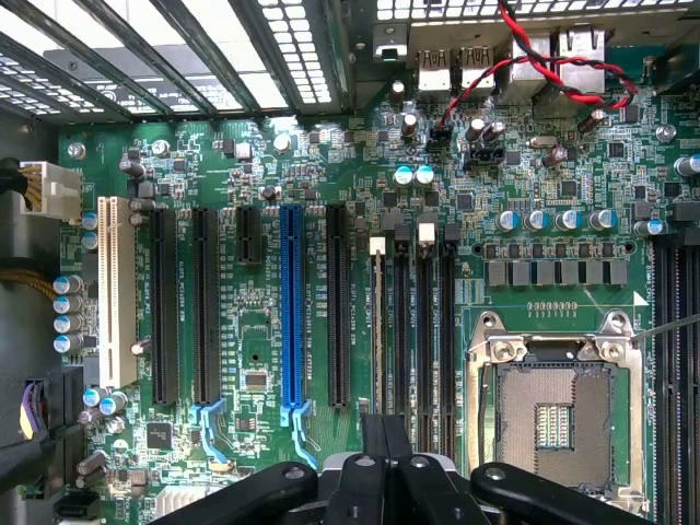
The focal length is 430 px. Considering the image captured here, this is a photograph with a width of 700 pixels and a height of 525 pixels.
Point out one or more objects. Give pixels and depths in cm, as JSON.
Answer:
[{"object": "CPU socket", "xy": [563, 420], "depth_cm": 19.1}]

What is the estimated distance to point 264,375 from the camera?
0.201 m

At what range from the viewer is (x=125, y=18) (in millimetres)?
124

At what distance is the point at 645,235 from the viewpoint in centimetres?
18.9

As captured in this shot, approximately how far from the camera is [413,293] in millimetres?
197

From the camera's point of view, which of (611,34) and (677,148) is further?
(677,148)

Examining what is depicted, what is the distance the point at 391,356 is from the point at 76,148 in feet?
0.591

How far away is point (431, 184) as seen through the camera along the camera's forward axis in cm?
19.6

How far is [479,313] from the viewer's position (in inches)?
7.65

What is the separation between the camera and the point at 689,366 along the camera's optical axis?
18.3cm

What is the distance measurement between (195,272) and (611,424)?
0.198 m

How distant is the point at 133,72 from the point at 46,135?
0.263 ft

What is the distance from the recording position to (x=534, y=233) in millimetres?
193

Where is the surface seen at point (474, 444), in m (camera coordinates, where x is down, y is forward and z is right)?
(0.080, 0.193, 0.056)

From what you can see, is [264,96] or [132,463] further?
[132,463]

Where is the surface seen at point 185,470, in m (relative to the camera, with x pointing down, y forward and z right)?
(0.097, 0.204, -0.078)

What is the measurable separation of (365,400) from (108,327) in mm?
121
